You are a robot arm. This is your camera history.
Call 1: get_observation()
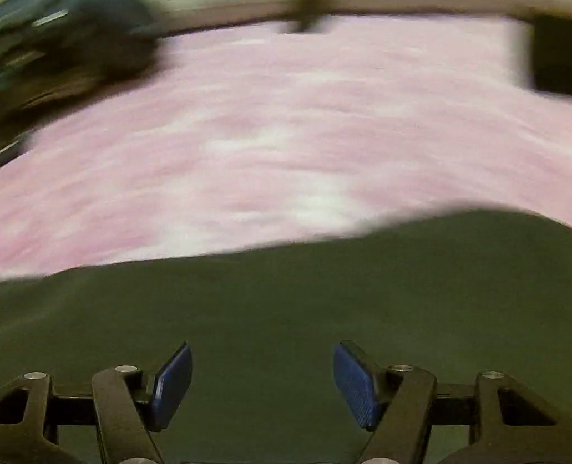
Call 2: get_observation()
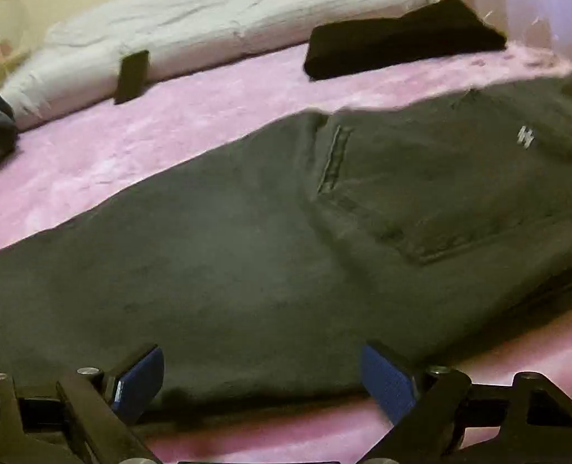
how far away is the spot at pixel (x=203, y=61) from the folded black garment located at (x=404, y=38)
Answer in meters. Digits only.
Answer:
0.505
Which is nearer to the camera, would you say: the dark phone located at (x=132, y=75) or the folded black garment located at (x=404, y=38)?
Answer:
folded black garment
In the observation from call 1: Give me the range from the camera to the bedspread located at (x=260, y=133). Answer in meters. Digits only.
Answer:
0.507
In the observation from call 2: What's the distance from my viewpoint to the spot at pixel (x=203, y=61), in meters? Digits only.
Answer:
0.889
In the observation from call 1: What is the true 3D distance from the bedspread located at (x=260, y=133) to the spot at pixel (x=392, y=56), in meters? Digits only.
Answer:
0.282
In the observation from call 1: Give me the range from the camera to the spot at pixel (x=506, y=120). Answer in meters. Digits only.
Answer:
0.451
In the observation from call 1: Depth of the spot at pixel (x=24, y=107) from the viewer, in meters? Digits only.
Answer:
0.634
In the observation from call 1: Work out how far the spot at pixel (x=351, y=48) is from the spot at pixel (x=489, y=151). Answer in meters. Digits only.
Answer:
0.351
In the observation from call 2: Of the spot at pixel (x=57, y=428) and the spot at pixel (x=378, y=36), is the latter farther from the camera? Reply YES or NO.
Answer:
YES.
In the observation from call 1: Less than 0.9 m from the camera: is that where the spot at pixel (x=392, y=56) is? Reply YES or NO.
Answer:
YES.
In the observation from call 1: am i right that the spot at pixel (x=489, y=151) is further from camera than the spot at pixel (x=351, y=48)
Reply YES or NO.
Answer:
NO.
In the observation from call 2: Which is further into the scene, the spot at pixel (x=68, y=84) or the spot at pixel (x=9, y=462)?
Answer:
spot at pixel (x=68, y=84)
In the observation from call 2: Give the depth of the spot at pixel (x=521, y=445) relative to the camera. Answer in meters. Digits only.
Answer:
0.056
